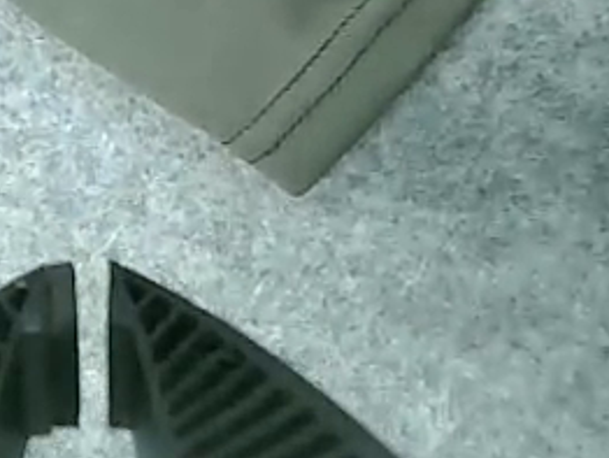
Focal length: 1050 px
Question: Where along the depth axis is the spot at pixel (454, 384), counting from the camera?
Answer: 9.7 in

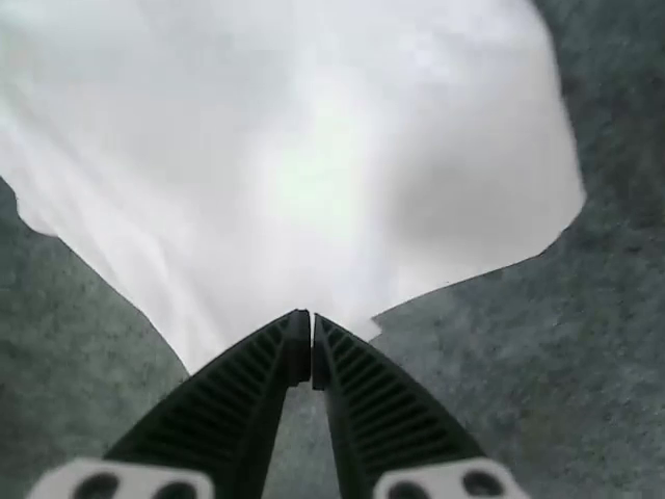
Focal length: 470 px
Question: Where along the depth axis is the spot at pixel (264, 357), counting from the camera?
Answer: 4.4 in

